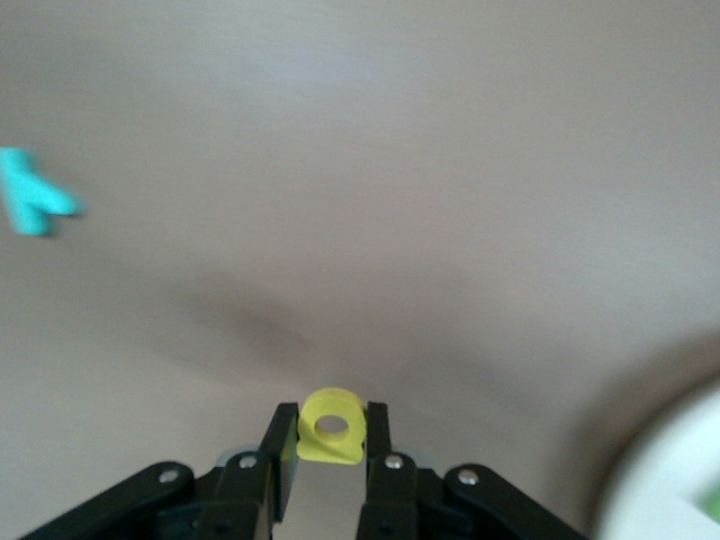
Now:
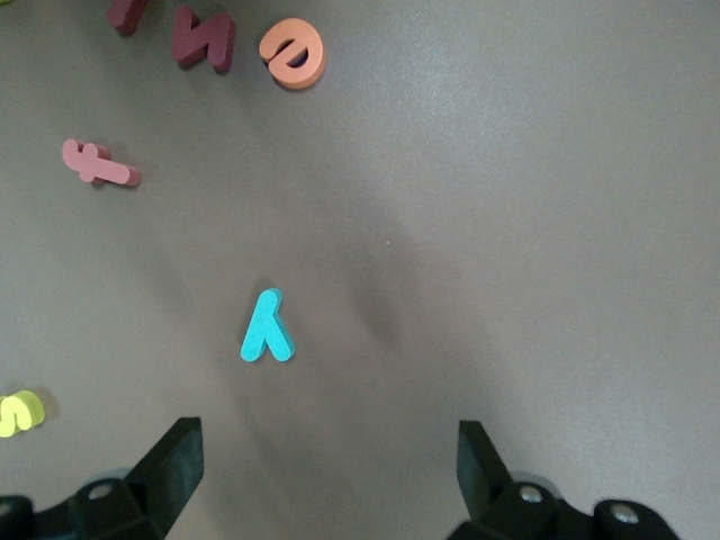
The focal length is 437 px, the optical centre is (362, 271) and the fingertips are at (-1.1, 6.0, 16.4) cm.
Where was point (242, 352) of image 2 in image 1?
[20, 229]
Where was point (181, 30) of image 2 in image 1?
out of view
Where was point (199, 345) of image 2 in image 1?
out of view
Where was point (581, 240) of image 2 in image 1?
out of view
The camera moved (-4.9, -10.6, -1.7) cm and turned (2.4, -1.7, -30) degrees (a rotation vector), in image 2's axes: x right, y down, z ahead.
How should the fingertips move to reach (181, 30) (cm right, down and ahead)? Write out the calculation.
Same point in image 1: out of view, so can't triangulate
Estimated depth ~ 18.4 cm
Right of the camera ~ -7.7 cm
Down from the camera ~ -10.3 cm
Offset = (right, down, depth) - fingertips = (-7.7, -10.3, 18.4) - (-1.1, 6.0, 16.4) = (-6.6, -16.3, 2.0) cm
Would the fingertips close on that exact spot? no
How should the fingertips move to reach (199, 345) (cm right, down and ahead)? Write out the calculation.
Same point in image 1: out of view, so can't triangulate
Estimated depth ~ 21.0 cm
Right of the camera = (x - centre x) * depth / focal length = (199 - 362) * 21.0 / 437 = -7.8 cm
Down from the camera = (y - centre y) * depth / focal length = (345 - 271) * 21.0 / 437 = 3.6 cm
Offset = (right, down, depth) - fingertips = (-7.8, 3.6, 21.0) - (-1.1, 6.0, 16.4) = (-6.7, -2.4, 4.6) cm
Would the fingertips close on that exact spot? no
